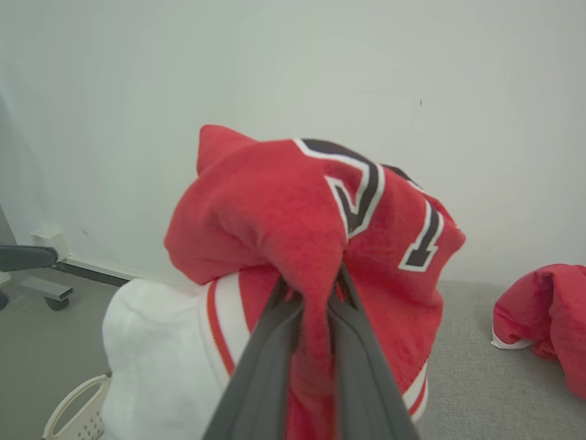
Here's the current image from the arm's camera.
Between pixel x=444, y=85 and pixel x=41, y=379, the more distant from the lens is pixel x=41, y=379.
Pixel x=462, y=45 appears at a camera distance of 0.452 m.
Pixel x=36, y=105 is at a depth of 0.795 m.
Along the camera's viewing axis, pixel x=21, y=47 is 0.742 m out.
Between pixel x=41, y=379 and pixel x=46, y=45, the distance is 0.760 m.
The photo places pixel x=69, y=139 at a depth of 0.804 m.
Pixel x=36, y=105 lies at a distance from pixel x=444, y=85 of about 0.951 m.
